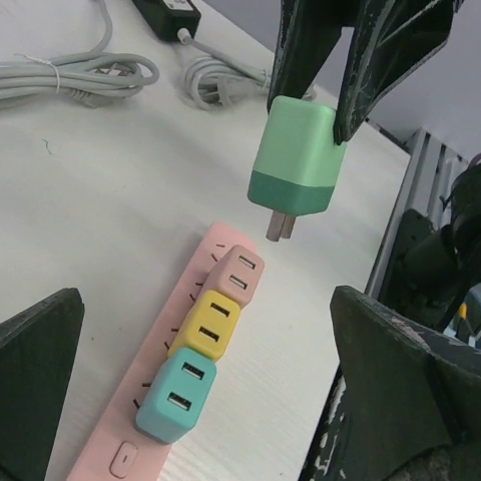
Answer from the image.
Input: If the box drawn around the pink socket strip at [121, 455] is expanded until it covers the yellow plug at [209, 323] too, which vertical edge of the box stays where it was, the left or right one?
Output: left
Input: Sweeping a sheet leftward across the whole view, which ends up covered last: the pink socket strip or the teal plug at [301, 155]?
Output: the pink socket strip
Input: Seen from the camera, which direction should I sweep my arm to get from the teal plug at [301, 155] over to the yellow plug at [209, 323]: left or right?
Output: left
